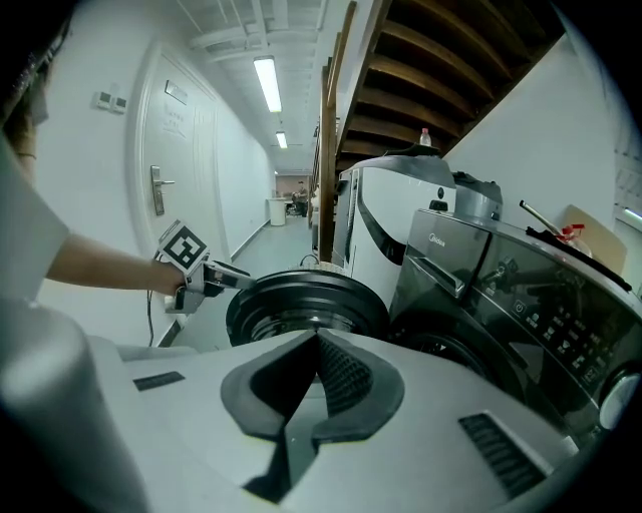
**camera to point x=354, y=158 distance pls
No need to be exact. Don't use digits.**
Five feet

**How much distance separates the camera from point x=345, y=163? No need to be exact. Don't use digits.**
Five feet

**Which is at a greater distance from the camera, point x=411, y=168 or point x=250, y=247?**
Point x=250, y=247

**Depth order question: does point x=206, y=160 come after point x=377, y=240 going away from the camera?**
Yep

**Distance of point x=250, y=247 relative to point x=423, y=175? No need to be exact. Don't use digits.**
Eight feet

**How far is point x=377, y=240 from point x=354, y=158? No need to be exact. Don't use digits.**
Four feet

